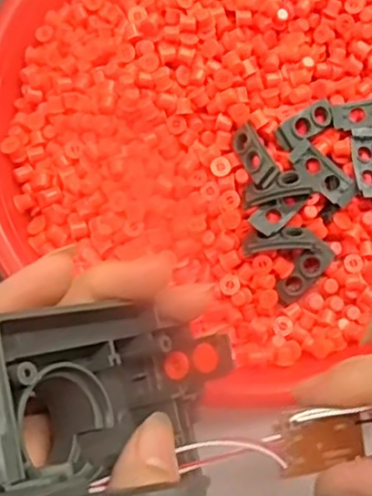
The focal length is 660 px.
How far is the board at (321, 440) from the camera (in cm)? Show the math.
Edges: (279, 450), (364, 441)
Actual span ≈ 2.6 cm
Apparent span = √((364 - 279)² + (450 - 441)²) = 85 px
Distance = focal length · actual span / apparent span = 660 · 2.6 / 85 = 20.2 cm
